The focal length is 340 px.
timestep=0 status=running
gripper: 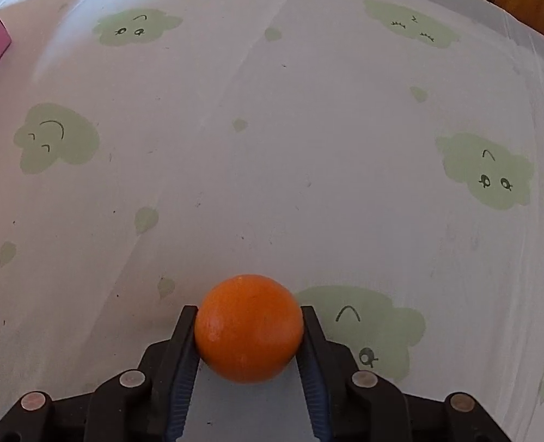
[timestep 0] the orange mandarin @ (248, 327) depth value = 0.093m.
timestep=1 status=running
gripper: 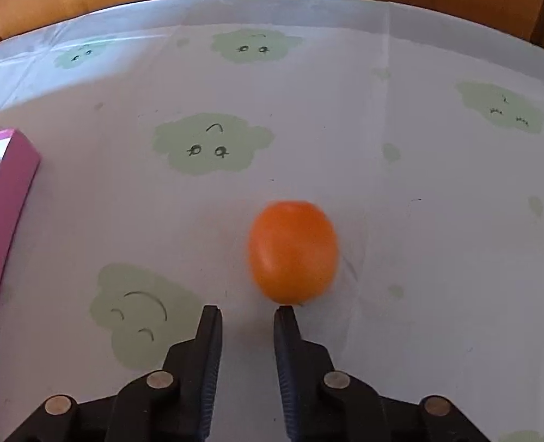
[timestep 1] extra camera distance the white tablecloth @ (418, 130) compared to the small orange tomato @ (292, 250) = 0.053m.
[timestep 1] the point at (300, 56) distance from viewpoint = 0.204m.
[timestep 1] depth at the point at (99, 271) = 0.147m.
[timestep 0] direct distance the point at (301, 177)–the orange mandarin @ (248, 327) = 0.075m.
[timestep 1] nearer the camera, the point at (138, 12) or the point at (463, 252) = The point at (463, 252).
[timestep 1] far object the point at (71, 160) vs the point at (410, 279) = The point at (71, 160).
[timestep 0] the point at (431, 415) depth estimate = 0.068m.
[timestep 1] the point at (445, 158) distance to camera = 0.158m.
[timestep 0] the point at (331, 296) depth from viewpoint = 0.127m.
